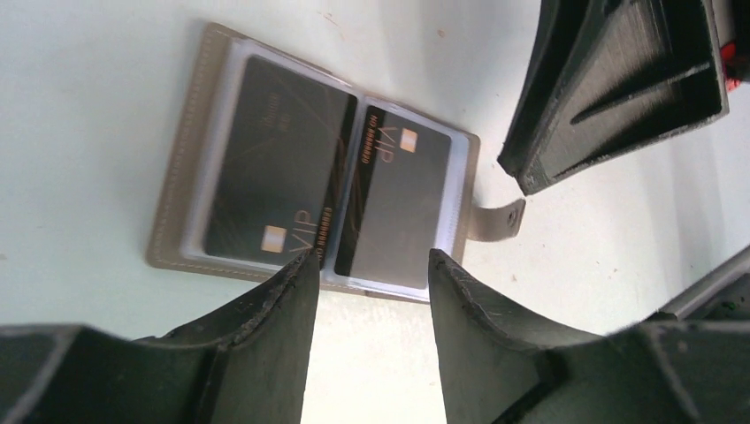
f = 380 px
Do I correct left or right to get aligned with the black credit card seen at (277, 196)? left
